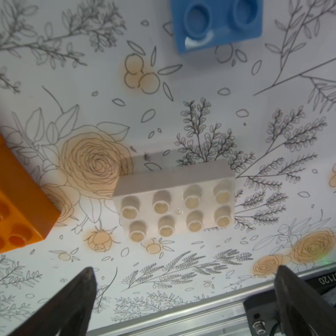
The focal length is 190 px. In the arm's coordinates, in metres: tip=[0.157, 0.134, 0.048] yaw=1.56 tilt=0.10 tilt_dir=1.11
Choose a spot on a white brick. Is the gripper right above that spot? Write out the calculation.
White brick: pixel (175, 204)
Where the gripper would land: (178, 218)
Offset right in the image: about -0.003 m
Offset up in the image: about 0.027 m
Image right, in the arm's axes = (cos(yaw), sin(yaw)) = (cos(1.56), sin(1.56)) = (0.011, 1.000)
Image up, in the arm's axes = (-sin(yaw), cos(yaw)) = (-1.000, 0.011)
Move = offset right * image right + offset up * image up = -0.003 * (0.011, 1.000) + 0.027 * (-1.000, 0.011) = (-0.027, -0.003) m
Target = tip + move = (0.157, 0.134) + (-0.027, -0.003) = (0.130, 0.131) m
Length of the move = sqrt((-0.027)^2 + (-0.003)^2) = 0.027 m
Lined up (within 0.02 m)? 0.027 >= 0.02, so no
